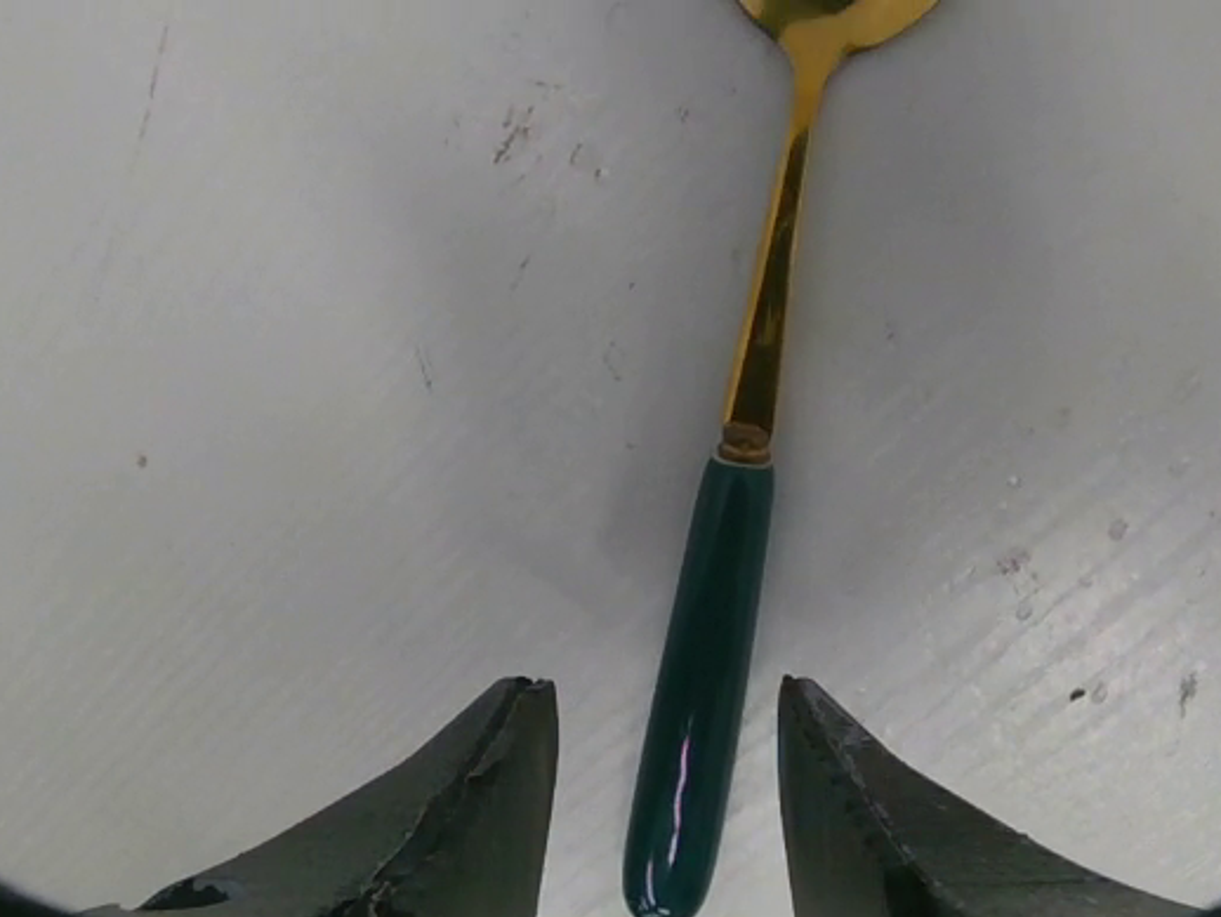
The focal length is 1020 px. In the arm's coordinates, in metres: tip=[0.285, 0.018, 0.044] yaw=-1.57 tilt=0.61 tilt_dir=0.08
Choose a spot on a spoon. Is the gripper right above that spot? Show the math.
Spoon: pixel (710, 670)
Going straight down, the gripper lands at: (679, 654)
Gap right in the image ≈ 0.005 m
Gap up in the image ≈ -0.003 m
Image right, in the arm's axes = (cos(yaw), sin(yaw)) = (cos(-1.57), sin(-1.57)) = (0.001, -1.000)
Image up, in the arm's axes = (-sin(yaw), cos(yaw)) = (1.000, 0.001)
Move = gap right × image right + gap up × image up = 0.005 × (0.001, -1.000) + (-0.003) × (1.000, 0.001) = (-0.003, -0.005) m
New position = tip + move = (0.285, 0.018) + (-0.003, -0.005) = (0.282, 0.013) m
Length of the move = √((-0.003)² + (-0.005)²) = 0.006 m
Lined up (within 0.02 m)? 0.006 < 0.02, so yes
